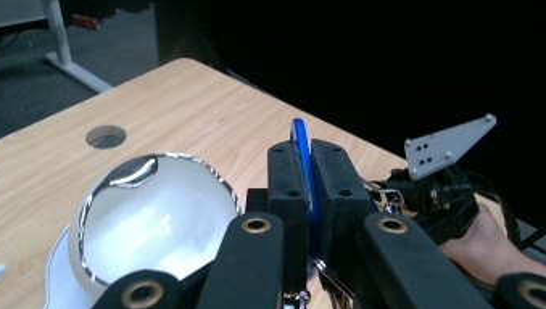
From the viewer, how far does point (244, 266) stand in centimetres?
6.2

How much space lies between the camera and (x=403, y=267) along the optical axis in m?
0.06

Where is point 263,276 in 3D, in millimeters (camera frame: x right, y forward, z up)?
(-2, 60, -21)

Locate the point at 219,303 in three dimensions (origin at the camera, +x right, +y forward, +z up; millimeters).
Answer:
(-8, 54, -23)

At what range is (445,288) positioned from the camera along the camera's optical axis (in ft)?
0.19

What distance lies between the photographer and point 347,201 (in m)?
0.08

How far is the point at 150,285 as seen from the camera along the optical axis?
60 millimetres

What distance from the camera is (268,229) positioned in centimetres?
7.3

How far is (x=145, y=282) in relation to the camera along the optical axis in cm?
6.0

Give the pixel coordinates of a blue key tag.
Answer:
(303, 152)

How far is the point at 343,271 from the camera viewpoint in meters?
0.09
